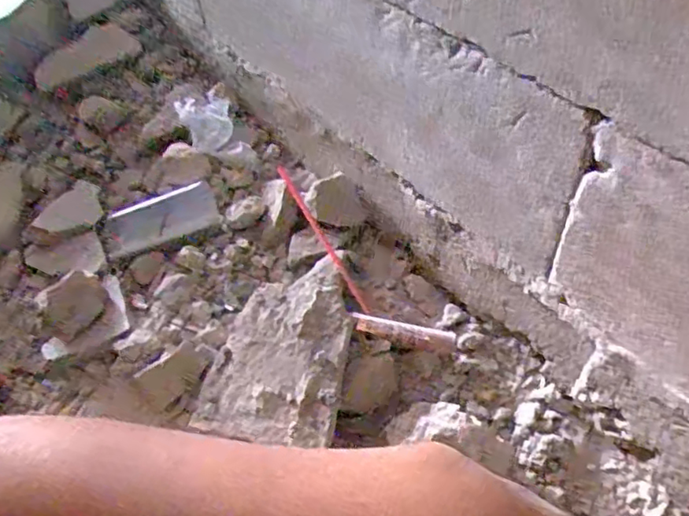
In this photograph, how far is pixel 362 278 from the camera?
2.441 ft

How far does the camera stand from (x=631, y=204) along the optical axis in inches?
17.12

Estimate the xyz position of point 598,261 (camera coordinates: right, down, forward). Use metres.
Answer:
(0.206, 0.003, 0.498)

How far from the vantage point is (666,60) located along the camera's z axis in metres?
0.362

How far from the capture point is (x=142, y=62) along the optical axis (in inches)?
36.79

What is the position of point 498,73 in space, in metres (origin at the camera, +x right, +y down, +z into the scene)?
(0.118, -0.141, 0.470)

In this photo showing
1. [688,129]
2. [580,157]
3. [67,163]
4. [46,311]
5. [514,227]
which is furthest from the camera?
[67,163]

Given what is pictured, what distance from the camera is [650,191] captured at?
16.32 inches

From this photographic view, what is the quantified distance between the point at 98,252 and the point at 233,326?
0.220 m

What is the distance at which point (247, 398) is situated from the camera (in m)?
0.640

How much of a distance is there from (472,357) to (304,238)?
0.259 m

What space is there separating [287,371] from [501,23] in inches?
15.48

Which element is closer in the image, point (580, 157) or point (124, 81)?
point (580, 157)

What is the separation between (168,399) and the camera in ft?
2.218

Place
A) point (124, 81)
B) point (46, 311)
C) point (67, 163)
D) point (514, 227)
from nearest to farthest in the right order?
1. point (514, 227)
2. point (46, 311)
3. point (67, 163)
4. point (124, 81)

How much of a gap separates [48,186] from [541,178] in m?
0.550

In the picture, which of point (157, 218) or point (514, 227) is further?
point (157, 218)

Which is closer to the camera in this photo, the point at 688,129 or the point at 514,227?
the point at 688,129

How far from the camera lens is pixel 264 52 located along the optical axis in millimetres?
764

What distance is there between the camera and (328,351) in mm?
650

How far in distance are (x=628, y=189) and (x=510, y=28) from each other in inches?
5.53

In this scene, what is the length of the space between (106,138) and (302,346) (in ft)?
1.473

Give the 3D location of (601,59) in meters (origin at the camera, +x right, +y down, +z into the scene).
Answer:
(0.165, -0.128, 0.394)
